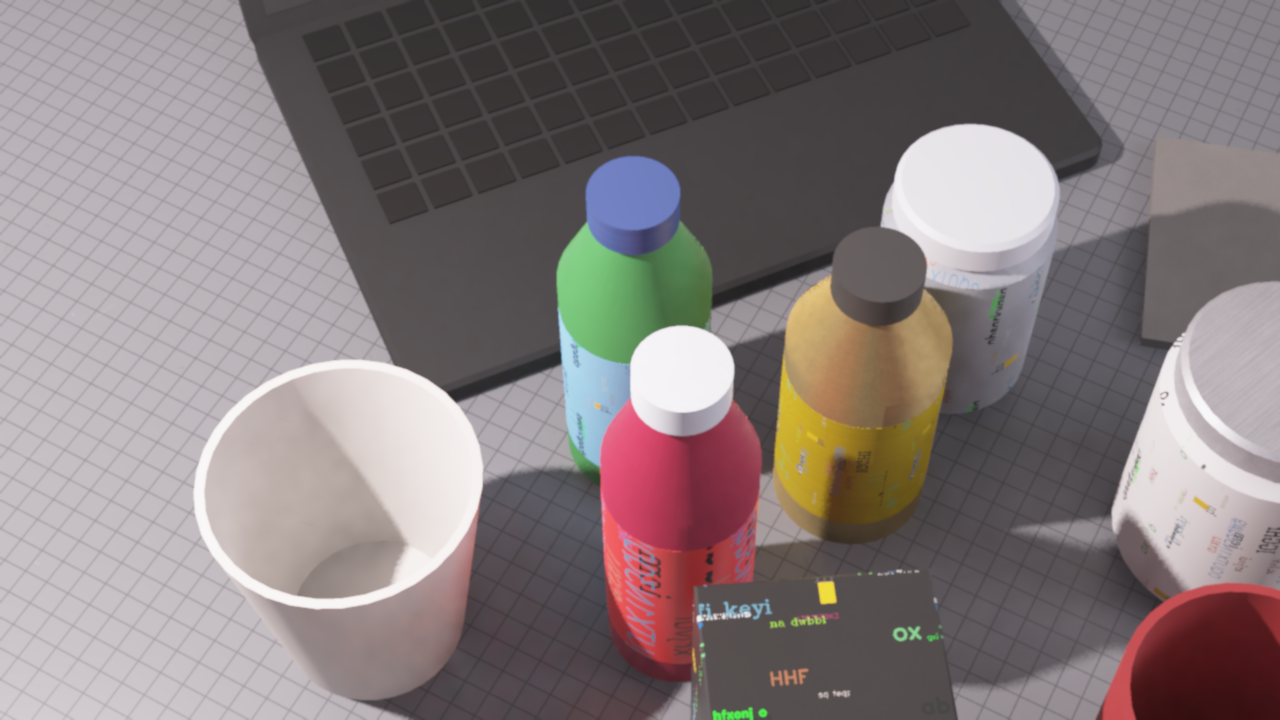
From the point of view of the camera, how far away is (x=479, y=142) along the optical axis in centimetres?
82.6

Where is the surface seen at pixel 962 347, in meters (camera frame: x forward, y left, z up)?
(0.722, -0.116, 0.004)

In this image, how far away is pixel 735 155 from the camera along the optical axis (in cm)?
82.2

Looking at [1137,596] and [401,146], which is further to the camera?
[401,146]

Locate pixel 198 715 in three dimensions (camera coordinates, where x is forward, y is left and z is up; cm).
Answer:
(69.9, 15.3, -12.4)

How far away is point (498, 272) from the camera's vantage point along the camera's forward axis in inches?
31.11

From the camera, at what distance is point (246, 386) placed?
2.545 feet

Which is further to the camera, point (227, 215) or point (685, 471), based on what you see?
point (227, 215)

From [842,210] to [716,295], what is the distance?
0.065 m

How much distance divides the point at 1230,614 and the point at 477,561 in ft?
0.875

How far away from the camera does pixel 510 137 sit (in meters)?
0.827

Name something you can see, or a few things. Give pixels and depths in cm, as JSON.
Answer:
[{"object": "jar", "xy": [979, 248], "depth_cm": 67.9}, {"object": "bottle", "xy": [675, 497], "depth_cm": 60.6}]

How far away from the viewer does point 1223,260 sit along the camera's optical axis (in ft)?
2.619

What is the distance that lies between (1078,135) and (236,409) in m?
0.372

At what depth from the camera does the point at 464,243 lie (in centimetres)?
79.8

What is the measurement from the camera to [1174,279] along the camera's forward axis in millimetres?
793

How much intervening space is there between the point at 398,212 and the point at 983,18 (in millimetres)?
266

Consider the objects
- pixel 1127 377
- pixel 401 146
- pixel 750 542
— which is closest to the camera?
pixel 750 542
